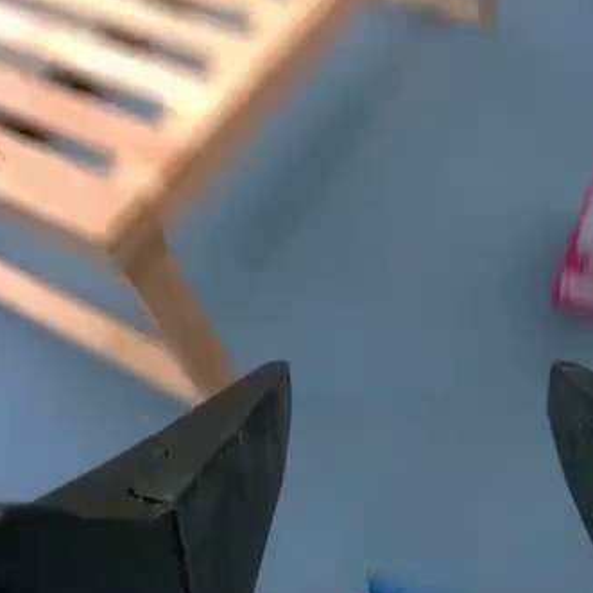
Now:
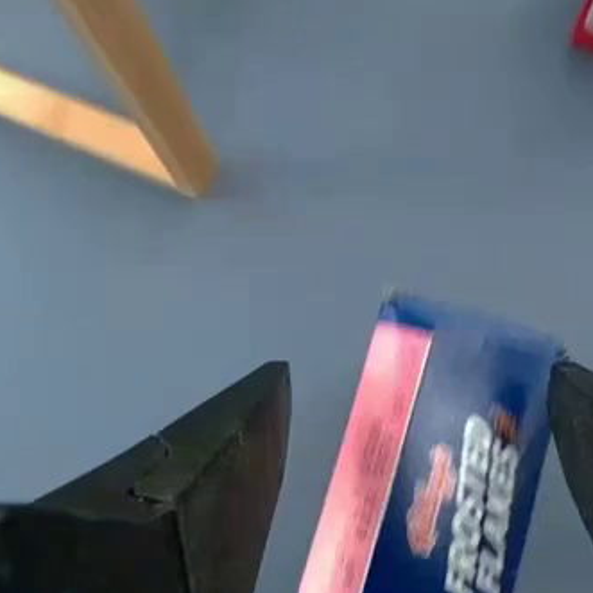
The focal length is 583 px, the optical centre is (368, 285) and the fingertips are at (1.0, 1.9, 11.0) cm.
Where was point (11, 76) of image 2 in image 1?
[84, 307]
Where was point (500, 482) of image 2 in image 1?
out of view
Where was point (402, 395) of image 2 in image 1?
out of view
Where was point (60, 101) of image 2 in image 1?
[120, 331]
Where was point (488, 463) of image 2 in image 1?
out of view
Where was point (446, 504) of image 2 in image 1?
out of view
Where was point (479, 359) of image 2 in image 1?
out of view
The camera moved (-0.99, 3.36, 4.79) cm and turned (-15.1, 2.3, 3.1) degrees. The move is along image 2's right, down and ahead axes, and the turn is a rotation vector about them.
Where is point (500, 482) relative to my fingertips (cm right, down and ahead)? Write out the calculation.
Same point in image 1: out of view, so can't triangulate
Estimated depth ~ 10.9 cm
Right of the camera = (x - centre x) * depth / focal length = (500 - 368) * 10.9 / 583 = 2.5 cm
Down from the camera = (y - centre y) * depth / focal length = (482 - 285) * 10.9 / 583 = 3.7 cm
Offset = (right, down, depth) - fingertips = (2.5, 3.7, 10.9) - (1.0, 1.9, 11.0) = (1.5, 1.8, -0.1) cm
Would closing now pinch that exact spot? maybe
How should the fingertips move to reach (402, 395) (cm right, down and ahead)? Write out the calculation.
Same point in image 1: out of view, so can't triangulate
Estimated depth ~ 11.5 cm
Right of the camera = (x - centre x) * depth / focal length = (402 - 368) * 11.5 / 583 = 0.7 cm
Down from the camera = (y - centre y) * depth / focal length = (395 - 285) * 11.5 / 583 = 2.2 cm
Offset = (right, down, depth) - fingertips = (0.7, 2.2, 11.5) - (1.0, 1.9, 11.0) = (-0.3, 0.3, 0.5) cm
Would closing now pinch that exact spot? yes
